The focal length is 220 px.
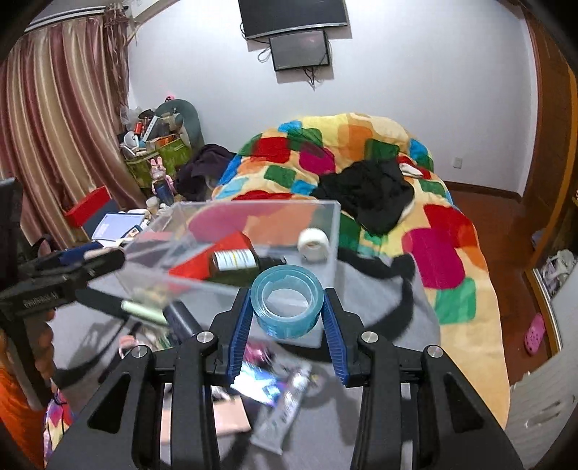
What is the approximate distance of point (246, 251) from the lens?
10.01 inches

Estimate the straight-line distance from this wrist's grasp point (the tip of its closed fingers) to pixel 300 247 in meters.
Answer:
0.15

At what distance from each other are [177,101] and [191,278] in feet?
6.32

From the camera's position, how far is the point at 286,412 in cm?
14.1

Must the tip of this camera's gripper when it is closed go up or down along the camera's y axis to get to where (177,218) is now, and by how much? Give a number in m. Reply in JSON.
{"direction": "up", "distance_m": 0.071}

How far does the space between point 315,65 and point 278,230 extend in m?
1.46

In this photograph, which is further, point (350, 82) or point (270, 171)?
point (350, 82)

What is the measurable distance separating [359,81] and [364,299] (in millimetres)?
1609

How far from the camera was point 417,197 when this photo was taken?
55.9 centimetres

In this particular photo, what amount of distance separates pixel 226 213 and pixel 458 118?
6.156 ft

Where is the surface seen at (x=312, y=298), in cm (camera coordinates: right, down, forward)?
(1.4, 3.0, 11.1)

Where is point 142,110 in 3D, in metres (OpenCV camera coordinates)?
(-1.397, -1.274, 1.595)

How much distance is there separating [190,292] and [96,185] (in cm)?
191.6

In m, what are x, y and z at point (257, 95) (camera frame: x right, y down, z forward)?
(-0.205, -1.107, 1.457)

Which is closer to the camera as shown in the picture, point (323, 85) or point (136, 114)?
point (323, 85)

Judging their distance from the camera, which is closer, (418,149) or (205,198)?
(418,149)

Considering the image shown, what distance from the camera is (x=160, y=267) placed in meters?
0.30

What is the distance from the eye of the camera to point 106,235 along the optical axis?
2.439ft

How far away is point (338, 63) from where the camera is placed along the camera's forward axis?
116.8 cm

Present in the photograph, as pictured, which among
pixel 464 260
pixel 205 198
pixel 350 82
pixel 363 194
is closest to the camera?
pixel 464 260

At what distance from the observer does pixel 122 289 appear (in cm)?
27.8

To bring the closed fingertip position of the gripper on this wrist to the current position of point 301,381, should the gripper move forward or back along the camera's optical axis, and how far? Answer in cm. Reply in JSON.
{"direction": "forward", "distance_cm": 3.4}

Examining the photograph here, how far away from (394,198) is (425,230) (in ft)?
0.52

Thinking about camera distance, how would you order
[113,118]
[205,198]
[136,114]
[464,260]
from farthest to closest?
[136,114]
[113,118]
[205,198]
[464,260]

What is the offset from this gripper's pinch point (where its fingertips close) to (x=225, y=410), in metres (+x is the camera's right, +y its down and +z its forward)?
(-0.049, 0.101, 0.008)

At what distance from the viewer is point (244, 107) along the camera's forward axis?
153.3cm

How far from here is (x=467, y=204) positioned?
1.32 meters
